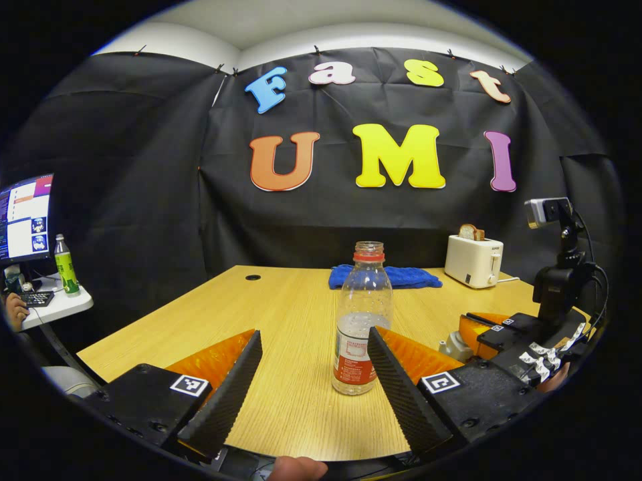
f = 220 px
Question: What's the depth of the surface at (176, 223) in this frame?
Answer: 72.0 centimeters

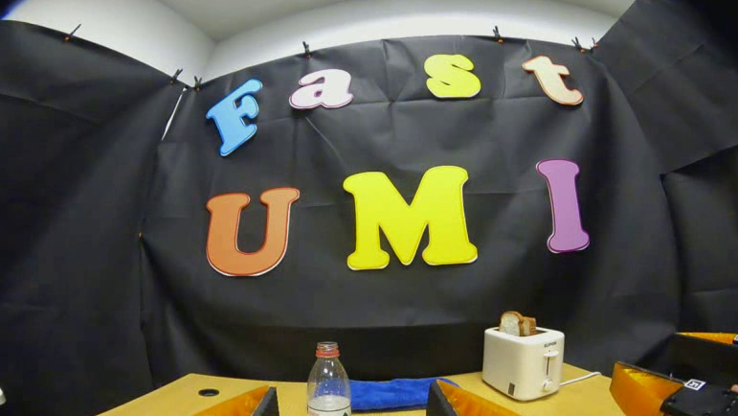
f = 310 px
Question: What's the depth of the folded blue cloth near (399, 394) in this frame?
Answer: 50.5 centimeters

